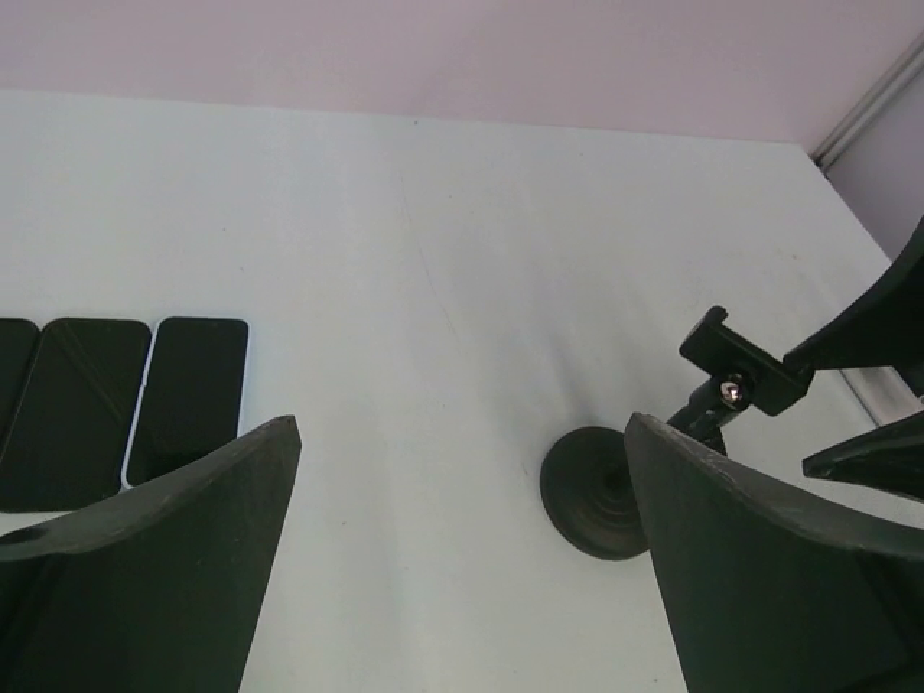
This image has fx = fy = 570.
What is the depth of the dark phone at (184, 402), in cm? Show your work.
Physical size ~ 7.1 cm
Endpoints: (143, 393), (238, 414)
Size in the image = sqrt((238 - 143)**2 + (414 - 393)**2) = 97 px
Depth = focal length * physical size / size in the image = 570 * 7.1 / 97 = 41.7 cm
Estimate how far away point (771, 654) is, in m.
0.08
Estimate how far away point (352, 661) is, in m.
0.36
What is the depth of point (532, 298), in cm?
57.4
